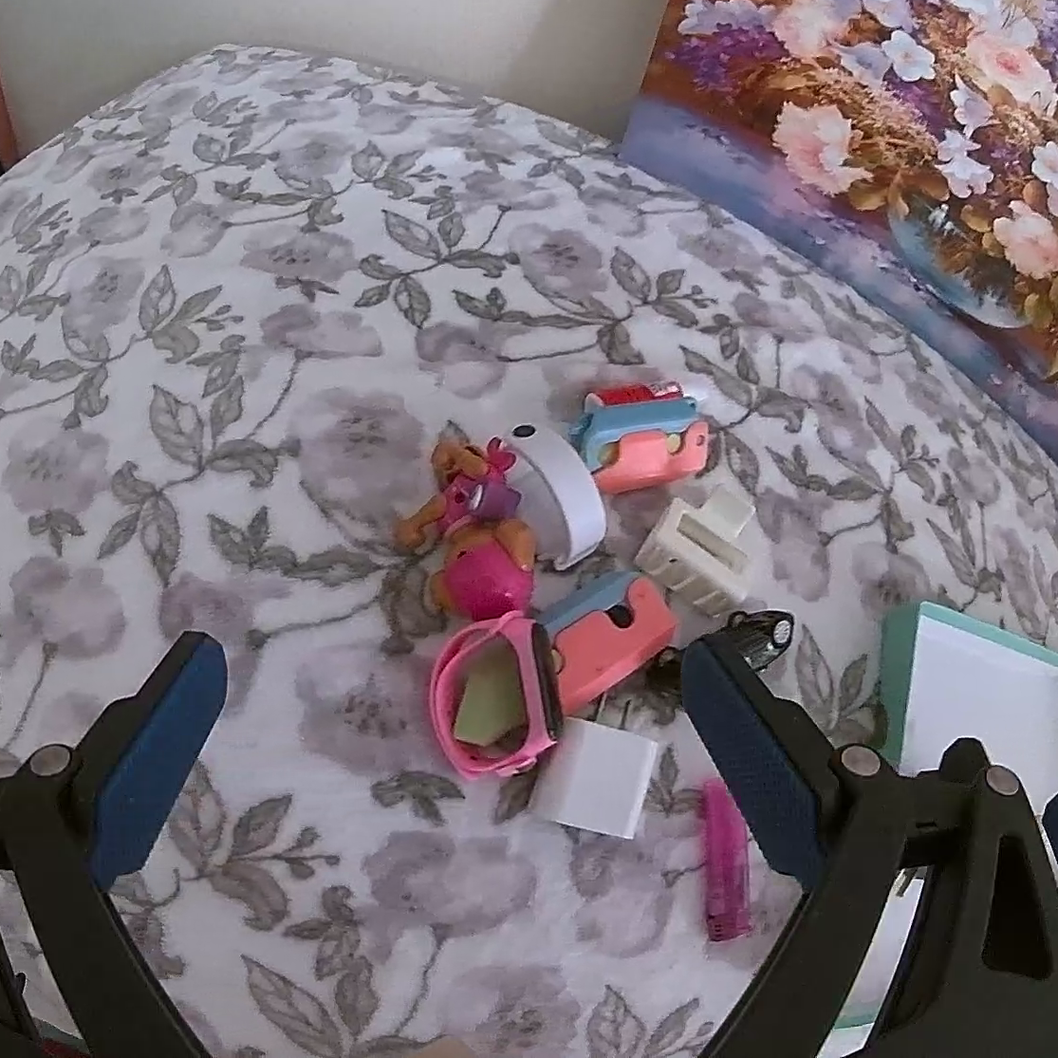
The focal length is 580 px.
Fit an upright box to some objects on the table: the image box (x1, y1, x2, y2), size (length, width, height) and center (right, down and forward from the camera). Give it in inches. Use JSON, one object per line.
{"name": "pink smartwatch", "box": [429, 610, 563, 778], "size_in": [2.2, 1.7, 1.6], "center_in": [-0.5, 2.6, 8.4]}

